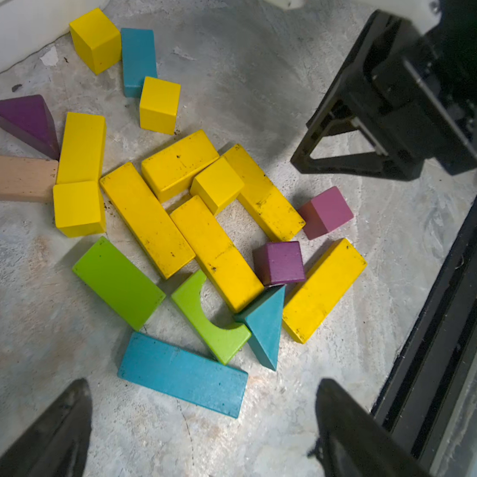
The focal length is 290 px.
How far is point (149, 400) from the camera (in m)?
0.207
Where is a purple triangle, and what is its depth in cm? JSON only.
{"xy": [22, 115], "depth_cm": 21.2}
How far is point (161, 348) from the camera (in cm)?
20.3
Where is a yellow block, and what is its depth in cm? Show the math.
Position in the image: (337, 268)
Edges: (288, 332), (354, 248)
Size in the image = sqrt((354 - 288)^2 + (332 - 248)^2) = 107 px
Real size: about 9.0 cm
Distance = focal length * real size / size in the image = 290 * 9.0 / 107 = 24.4 cm
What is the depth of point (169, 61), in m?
0.278
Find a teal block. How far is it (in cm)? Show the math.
Position in the image: (158, 365)
Edges: (124, 353), (243, 396)
Size in the image = sqrt((243 - 124)^2 + (396 - 353)^2) = 127 px
Real size: about 8.9 cm
Distance = focal length * real size / size in the image = 290 * 8.9 / 127 = 20.3 cm
